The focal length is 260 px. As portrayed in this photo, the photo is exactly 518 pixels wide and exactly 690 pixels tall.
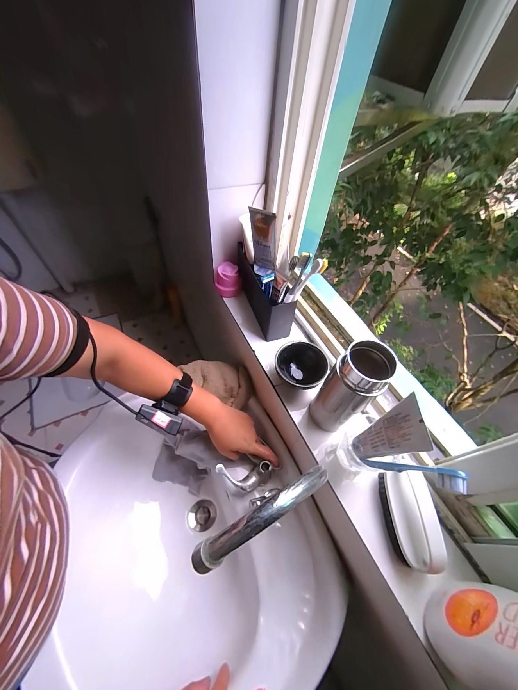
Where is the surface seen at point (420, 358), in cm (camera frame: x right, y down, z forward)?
(136.1, 11.7, 218.9)

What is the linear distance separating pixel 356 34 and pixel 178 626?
0.952 m

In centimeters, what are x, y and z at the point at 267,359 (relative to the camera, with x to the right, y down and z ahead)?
(1.6, 2.7, 48.6)

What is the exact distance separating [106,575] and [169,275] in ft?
3.909

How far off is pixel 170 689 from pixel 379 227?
2610mm

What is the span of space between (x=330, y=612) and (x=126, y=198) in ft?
4.660

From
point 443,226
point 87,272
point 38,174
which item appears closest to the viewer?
point 38,174

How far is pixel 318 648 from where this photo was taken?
1.225 ft

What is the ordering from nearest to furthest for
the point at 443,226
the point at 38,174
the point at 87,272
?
the point at 38,174 < the point at 87,272 < the point at 443,226

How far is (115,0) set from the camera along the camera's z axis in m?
0.525

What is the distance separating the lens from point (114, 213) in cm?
116.2

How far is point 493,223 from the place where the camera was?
5.232 ft

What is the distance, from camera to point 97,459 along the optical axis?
53.6cm

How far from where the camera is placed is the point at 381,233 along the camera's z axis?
2.297 meters

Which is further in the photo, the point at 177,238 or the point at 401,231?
the point at 401,231

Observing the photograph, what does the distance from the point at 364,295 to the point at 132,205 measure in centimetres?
193.2

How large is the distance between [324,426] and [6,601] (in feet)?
1.334

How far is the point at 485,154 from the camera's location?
1496 mm

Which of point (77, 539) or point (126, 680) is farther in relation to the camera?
point (77, 539)

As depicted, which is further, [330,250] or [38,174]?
[330,250]

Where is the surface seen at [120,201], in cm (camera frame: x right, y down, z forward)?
(-59.7, -61.7, 111.7)

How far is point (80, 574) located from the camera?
451 millimetres

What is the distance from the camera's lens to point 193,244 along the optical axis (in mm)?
1203
